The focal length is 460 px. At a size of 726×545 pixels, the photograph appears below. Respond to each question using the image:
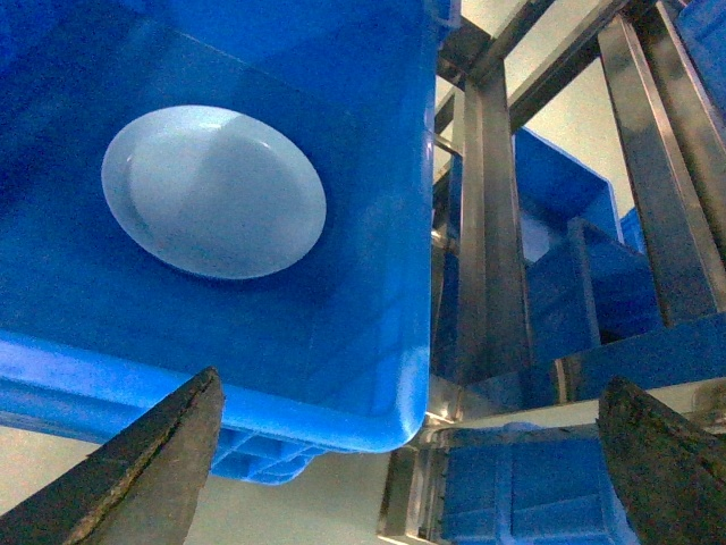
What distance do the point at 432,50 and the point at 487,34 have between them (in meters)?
0.537

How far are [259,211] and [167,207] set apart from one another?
0.253 feet

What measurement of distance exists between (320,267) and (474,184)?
0.348 meters

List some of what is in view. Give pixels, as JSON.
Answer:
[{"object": "blue tray", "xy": [352, 273]}]

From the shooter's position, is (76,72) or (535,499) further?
(535,499)

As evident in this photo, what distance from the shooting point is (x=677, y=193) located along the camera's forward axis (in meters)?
0.451

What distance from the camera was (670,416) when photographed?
0.276 feet

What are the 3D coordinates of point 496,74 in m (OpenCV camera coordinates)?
(0.228, -0.382, 0.824)

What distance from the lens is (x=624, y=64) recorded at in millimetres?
641

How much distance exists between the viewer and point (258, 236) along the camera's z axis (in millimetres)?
399

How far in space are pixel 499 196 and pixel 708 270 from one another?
28.0 centimetres

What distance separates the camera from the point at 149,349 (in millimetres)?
316

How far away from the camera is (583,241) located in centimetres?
71.7

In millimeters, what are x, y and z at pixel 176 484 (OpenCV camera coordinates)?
(-34, 35, 79)

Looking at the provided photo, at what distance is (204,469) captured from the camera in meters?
0.091

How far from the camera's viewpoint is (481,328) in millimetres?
500

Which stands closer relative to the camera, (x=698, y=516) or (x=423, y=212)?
(x=698, y=516)
